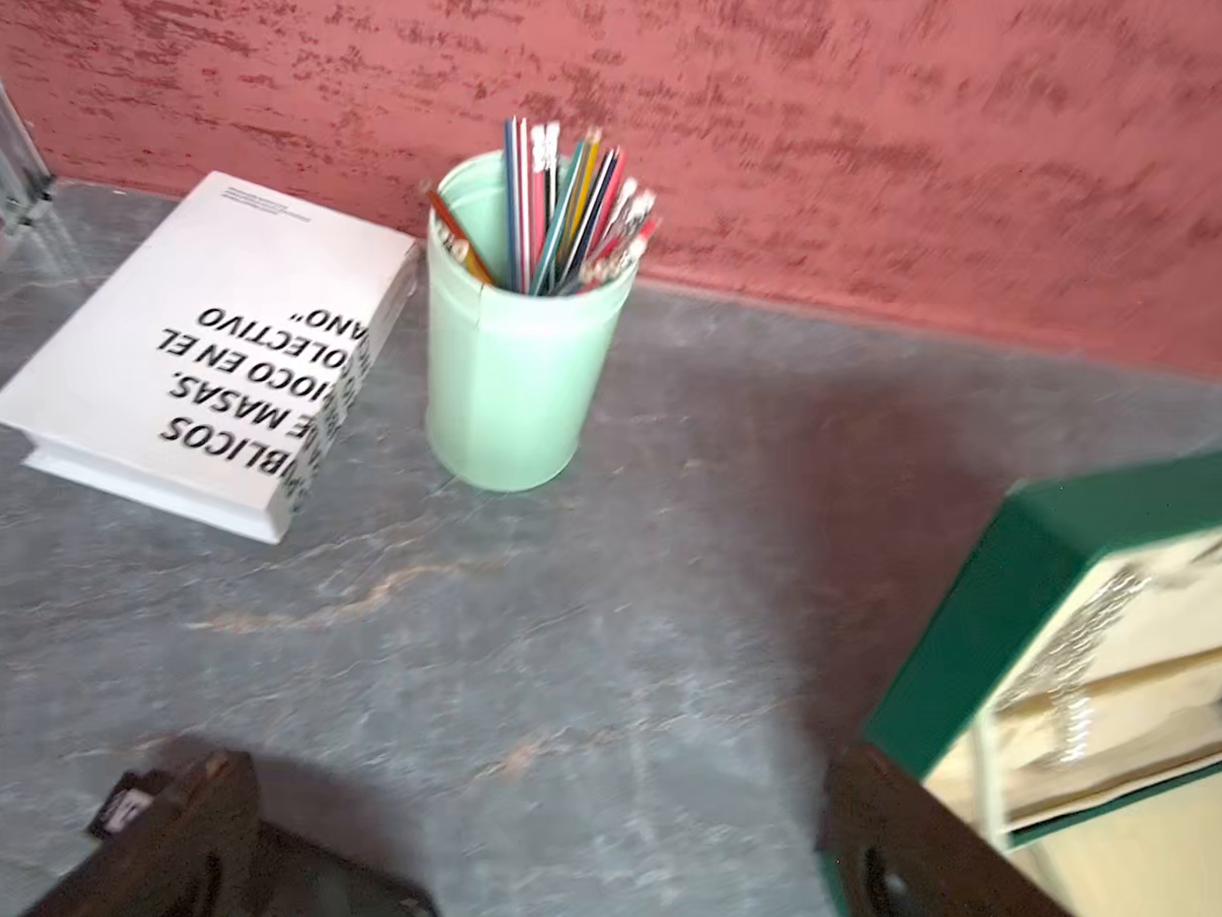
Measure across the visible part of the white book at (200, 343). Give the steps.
Real size ≈ 22.0 cm
Endpoints: (120, 496), (280, 193)
Size in pixels = √((280 − 120)² + (496 − 193)²) = 343 px
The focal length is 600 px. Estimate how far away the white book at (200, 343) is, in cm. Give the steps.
Distance from the camera = focal length × real size ÷ size in pixels = 600 × 22.0 ÷ 343 = 38.5 cm
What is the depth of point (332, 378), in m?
0.360
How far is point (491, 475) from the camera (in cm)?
37.3
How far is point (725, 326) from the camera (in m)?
0.500
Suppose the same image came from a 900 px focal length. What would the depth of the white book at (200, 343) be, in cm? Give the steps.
Distance from the camera = focal length × real size ÷ size in pixels = 900 × 22.0 ÷ 343 = 57.7 cm
